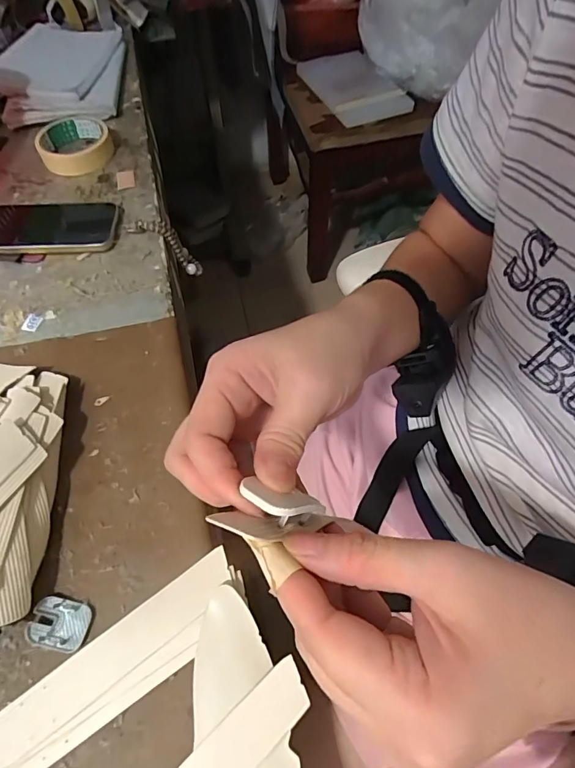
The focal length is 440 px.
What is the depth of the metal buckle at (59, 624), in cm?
30.9
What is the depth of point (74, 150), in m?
0.574
